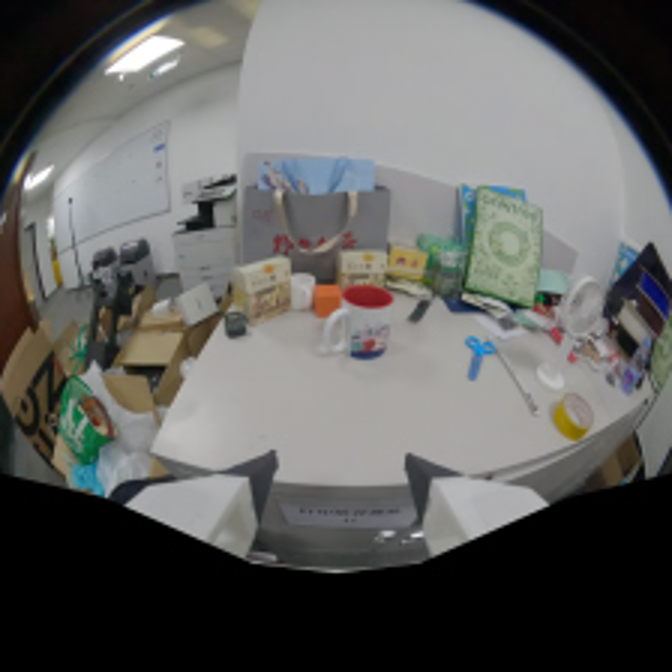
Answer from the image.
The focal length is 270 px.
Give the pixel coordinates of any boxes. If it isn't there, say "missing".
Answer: [142, 352]
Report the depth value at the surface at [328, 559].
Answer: 0.618 metres
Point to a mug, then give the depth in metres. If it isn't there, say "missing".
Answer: [364, 322], 0.378 metres
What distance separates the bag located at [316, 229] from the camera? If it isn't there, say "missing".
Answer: 0.515 metres
